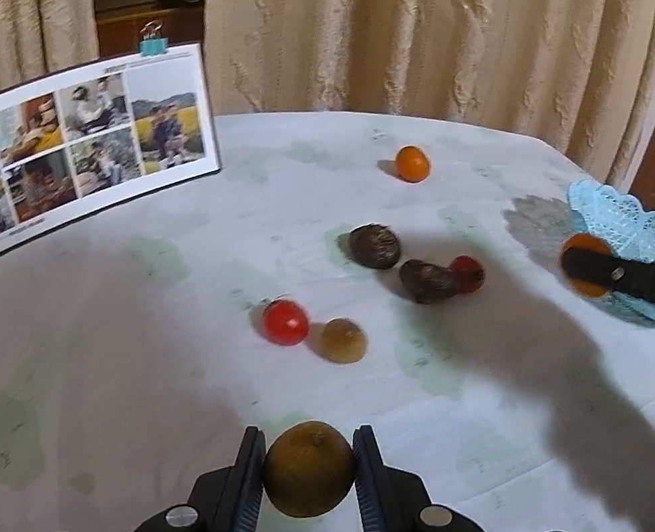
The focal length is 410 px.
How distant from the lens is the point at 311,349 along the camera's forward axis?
0.784 feet

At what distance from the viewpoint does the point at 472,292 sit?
294mm

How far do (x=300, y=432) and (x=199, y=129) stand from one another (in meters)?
0.36

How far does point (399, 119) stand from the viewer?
553 millimetres

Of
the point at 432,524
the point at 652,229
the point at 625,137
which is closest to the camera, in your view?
the point at 432,524

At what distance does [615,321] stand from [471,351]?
0.17 metres

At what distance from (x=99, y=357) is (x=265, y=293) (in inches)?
4.59

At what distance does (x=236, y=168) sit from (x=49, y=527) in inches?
14.53

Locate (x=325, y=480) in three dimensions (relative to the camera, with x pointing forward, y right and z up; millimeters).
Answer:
(97, 0, -56)

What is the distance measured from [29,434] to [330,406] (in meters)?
0.17

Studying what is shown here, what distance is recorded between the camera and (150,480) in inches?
6.34

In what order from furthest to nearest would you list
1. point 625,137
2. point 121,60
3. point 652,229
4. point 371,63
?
point 625,137, point 371,63, point 652,229, point 121,60

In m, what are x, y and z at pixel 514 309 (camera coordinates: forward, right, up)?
(0.290, 0.143, -0.029)

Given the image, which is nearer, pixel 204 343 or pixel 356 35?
pixel 204 343

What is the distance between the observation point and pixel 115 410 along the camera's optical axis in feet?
0.62

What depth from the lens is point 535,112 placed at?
0.87 m

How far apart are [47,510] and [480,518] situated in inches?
8.46

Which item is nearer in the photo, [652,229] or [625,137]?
[652,229]

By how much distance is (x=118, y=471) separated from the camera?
0.16 meters

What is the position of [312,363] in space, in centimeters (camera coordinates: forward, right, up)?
(23.1, -0.9, -5.5)

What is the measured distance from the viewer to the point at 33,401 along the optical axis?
183 mm

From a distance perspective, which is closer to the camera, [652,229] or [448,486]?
[448,486]

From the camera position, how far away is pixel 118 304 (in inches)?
9.91
